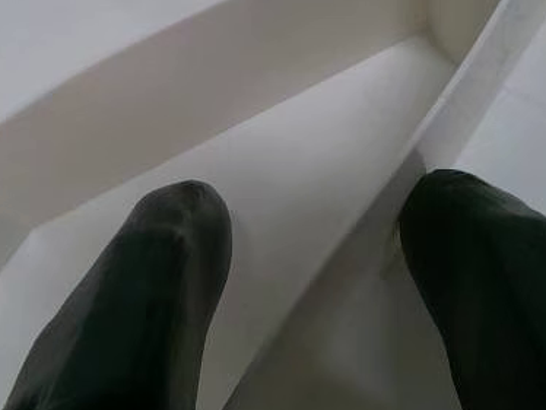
Weighing the point at x=229, y=169 against the point at x=475, y=263 for camera distance, the nearer is the point at x=475, y=263.
The distance from the camera to the point at x=535, y=114 is 0.113 m.
From the point at x=229, y=169 to the point at x=475, y=263 it is 0.068 m.
In this image, the depth of the point at x=475, y=240 is roughly 0.074 m.
Between the point at x=148, y=269 and the point at x=254, y=175, the object deeper in the scene is the point at x=254, y=175.
